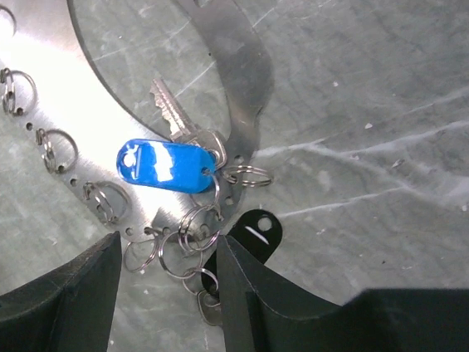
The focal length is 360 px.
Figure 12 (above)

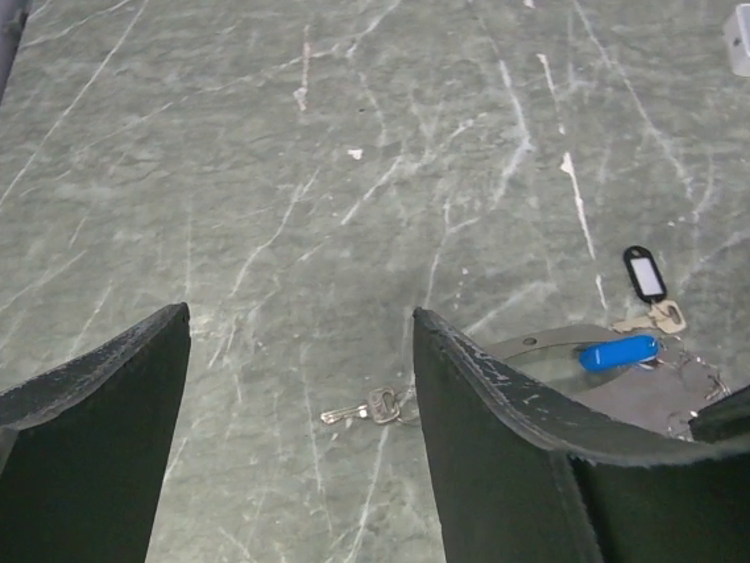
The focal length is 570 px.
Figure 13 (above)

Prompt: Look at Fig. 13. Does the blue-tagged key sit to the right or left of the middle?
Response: right

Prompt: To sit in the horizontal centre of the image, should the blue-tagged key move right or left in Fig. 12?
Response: right

